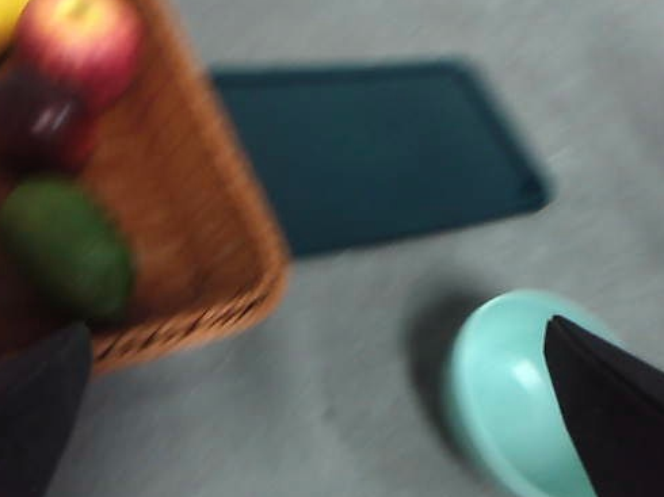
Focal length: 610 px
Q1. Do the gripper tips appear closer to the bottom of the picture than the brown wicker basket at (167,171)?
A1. Yes.

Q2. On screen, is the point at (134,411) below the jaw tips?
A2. Yes.

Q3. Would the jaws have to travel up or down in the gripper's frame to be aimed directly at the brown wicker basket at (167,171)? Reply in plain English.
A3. In the gripper's frame, pointing straight at the brown wicker basket at (167,171) requires the gripper to move down.

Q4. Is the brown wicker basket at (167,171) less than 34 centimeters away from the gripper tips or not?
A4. yes

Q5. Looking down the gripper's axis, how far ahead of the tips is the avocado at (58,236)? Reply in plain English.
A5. The avocado at (58,236) lies ahead of the gripper tips, along the gripper axis, by 0.158 meters.

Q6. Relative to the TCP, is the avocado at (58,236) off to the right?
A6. no

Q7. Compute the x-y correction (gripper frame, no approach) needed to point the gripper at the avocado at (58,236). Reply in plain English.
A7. The sideways and vertical offset from the gripper's axis to the avocado at (58,236) is 0.124 meters left and 0.051 meters down.

